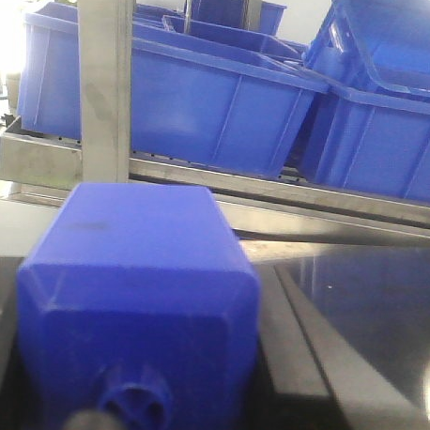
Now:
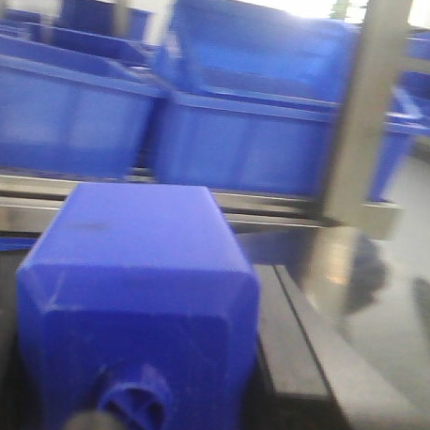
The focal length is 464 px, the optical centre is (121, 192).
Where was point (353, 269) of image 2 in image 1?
out of view
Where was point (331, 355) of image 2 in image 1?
on the gripper
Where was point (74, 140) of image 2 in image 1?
[228, 133]
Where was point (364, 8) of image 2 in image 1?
out of view
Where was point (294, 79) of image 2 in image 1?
out of view
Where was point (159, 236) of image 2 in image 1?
moved
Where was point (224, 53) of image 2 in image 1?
[391, 48]
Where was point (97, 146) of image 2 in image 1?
[250, 141]
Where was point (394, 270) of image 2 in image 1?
out of view
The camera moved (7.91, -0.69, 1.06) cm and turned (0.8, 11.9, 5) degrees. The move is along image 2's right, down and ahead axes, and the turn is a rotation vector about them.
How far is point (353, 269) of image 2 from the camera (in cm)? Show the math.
In image 1: out of view, so can't triangulate
Estimated depth ≈ 63.4 cm
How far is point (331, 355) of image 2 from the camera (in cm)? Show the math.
In image 1: it moves with the camera, so can't triangulate
Estimated depth ≈ 8.1 cm
